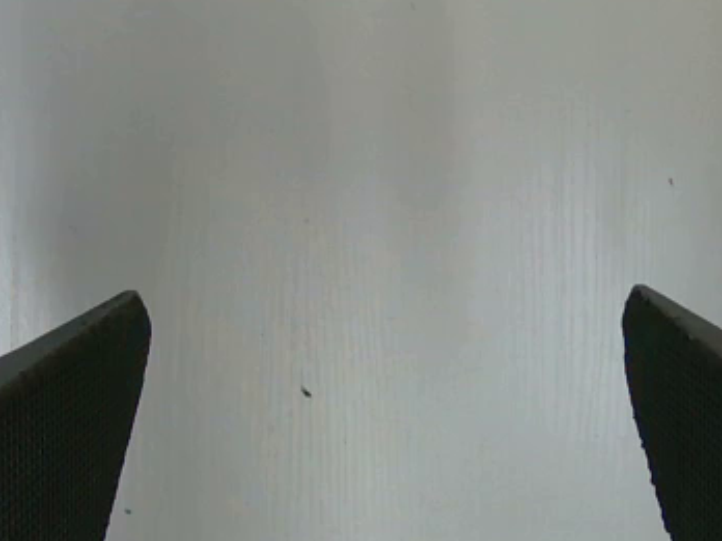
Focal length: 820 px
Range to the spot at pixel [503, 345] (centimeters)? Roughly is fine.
~33cm
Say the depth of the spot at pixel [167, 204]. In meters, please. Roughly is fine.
~0.28m
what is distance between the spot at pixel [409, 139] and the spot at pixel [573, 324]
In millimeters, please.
~107mm
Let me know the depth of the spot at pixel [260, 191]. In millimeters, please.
~293mm
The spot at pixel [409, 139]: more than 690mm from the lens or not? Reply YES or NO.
NO
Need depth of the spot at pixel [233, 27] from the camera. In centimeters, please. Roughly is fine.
~28cm
